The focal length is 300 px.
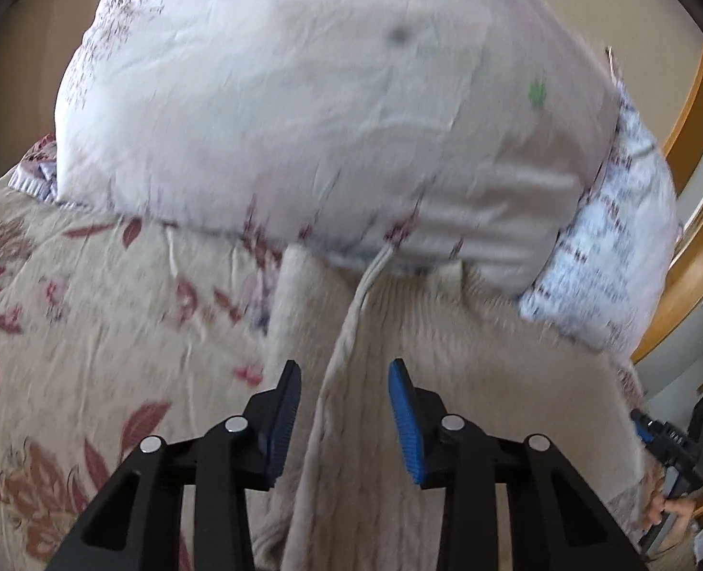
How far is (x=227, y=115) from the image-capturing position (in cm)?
13.1

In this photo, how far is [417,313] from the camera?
0.752 feet

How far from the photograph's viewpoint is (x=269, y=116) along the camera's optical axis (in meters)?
0.14

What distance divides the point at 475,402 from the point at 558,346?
20.8cm

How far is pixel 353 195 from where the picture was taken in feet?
0.58

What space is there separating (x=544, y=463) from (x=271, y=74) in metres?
0.19

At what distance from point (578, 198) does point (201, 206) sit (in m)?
0.38

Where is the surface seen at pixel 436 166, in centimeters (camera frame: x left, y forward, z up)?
(-5.3, 16.8, 7.4)

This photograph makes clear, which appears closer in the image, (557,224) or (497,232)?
(497,232)

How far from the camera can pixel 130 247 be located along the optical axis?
16.4cm

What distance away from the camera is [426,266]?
24.9 cm

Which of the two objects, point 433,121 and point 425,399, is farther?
point 433,121

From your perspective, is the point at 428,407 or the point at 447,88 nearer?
the point at 428,407

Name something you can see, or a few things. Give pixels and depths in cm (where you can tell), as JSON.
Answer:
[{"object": "flowered bedspread", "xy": [85, 320]}, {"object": "cream cable-knit sweater", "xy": [444, 367]}, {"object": "pale pink pillow", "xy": [300, 128], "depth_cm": 14.2}]

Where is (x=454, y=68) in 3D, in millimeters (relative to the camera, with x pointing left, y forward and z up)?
(-60, 129, 126)

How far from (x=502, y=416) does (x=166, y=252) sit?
0.914ft

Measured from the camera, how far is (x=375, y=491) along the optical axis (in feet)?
0.41

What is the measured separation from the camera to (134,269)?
156 millimetres
